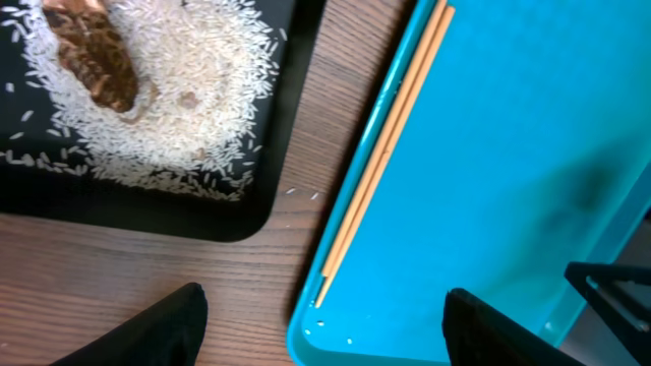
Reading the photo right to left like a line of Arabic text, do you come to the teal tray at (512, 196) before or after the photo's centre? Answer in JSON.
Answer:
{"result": "before"}
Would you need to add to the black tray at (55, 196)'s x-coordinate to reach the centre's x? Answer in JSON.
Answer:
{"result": "yes"}
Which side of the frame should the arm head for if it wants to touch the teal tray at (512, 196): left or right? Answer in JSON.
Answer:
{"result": "right"}
